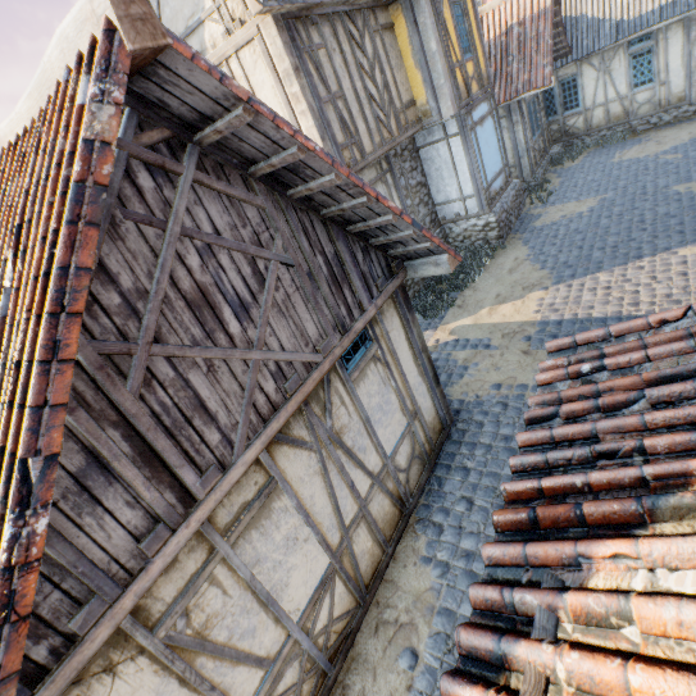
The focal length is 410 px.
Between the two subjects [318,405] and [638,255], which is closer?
[318,405]

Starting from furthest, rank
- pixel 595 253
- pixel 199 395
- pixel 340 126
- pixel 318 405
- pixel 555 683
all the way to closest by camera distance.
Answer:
pixel 595 253, pixel 340 126, pixel 318 405, pixel 199 395, pixel 555 683

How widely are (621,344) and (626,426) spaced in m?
0.74

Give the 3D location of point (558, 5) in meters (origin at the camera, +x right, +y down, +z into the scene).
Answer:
(7.44, -12.14, 14.44)

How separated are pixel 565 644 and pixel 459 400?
6241 millimetres

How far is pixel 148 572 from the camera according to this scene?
275 centimetres

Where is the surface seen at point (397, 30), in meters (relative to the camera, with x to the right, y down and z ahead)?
(1.25, -7.99, 10.19)

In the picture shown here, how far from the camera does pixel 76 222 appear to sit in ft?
6.29

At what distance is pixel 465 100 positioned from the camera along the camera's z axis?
11.3 meters

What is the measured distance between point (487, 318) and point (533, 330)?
1.24 metres

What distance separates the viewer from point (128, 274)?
2.72m

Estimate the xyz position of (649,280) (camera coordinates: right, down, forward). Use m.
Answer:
(6.11, -1.39, 8.38)

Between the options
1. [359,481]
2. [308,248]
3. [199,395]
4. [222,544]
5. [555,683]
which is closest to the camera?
[555,683]

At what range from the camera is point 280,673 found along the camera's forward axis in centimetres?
402

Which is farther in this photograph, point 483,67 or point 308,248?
point 483,67

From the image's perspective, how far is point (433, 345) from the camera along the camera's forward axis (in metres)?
9.49

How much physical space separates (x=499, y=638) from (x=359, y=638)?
3.99 m

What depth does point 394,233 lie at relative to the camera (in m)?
4.64

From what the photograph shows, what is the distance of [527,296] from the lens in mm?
9649

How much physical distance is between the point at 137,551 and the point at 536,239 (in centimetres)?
1247

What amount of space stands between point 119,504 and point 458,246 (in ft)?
41.3

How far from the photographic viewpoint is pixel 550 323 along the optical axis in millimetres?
8456

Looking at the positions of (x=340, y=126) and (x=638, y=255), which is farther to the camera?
(x=638, y=255)
